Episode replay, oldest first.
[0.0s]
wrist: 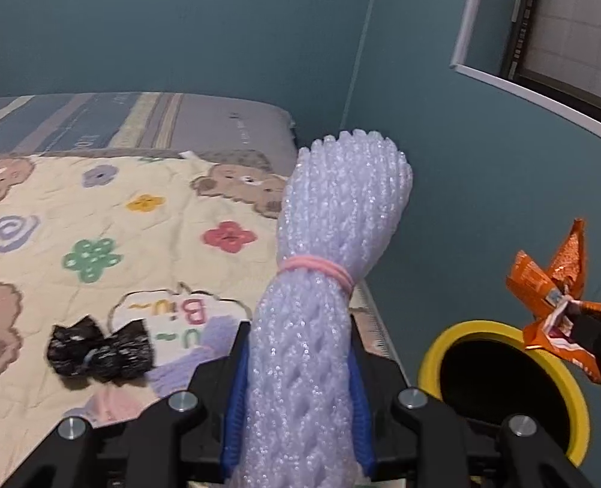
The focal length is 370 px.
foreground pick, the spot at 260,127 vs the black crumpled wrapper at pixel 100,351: the black crumpled wrapper at pixel 100,351
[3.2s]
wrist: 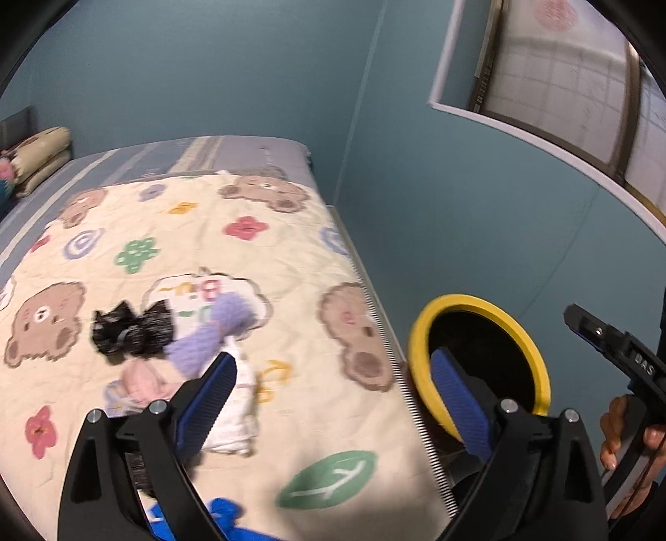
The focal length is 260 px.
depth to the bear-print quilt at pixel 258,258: 0.42 meters
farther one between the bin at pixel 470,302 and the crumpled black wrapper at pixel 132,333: the bin
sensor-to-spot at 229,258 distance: 0.41 meters
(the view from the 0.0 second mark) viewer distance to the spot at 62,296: 0.43 meters
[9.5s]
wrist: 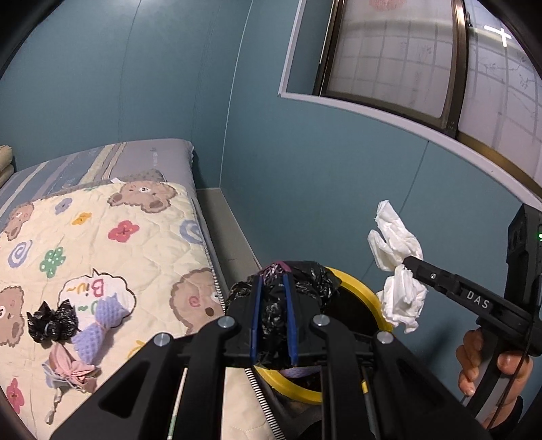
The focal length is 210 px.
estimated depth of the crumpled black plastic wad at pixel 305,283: 0.13 meters
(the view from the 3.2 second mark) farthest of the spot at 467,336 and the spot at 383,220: the spot at 383,220
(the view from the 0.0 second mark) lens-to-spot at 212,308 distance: 0.47 meters
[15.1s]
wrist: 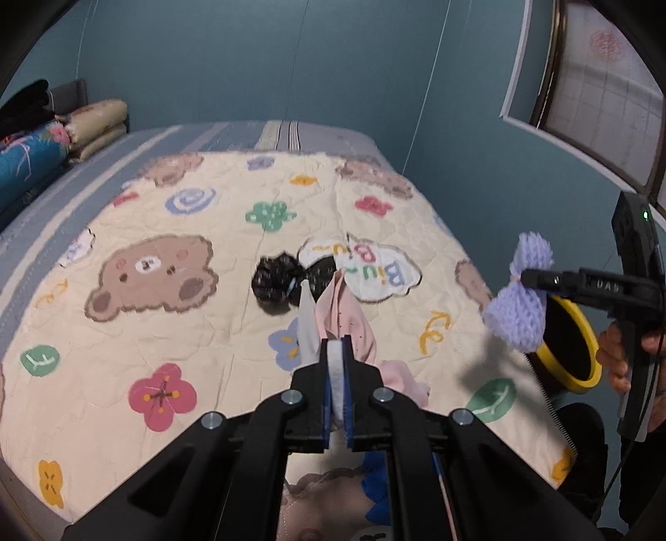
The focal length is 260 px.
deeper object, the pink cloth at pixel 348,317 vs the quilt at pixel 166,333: the quilt
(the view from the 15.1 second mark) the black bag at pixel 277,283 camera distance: 0.31 meters
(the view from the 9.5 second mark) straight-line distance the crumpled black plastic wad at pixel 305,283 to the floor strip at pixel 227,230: 1.25 meters
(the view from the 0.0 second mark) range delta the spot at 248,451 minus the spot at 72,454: 0.02 meters
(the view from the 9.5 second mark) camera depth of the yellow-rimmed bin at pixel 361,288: 0.39 meters
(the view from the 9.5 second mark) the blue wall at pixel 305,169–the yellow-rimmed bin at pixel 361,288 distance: 0.45 meters
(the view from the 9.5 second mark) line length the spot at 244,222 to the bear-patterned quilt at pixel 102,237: 0.95 meters
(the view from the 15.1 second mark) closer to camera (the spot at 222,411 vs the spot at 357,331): the spot at 357,331
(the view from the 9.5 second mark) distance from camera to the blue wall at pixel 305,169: 0.69 meters
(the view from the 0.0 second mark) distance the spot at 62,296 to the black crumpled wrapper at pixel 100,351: 0.14 meters
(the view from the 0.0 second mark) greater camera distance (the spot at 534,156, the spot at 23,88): the spot at 23,88
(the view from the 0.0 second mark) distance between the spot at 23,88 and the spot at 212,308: 1.78 meters
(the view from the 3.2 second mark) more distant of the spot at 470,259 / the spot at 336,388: the spot at 470,259
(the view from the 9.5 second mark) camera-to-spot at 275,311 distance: 0.11 meters
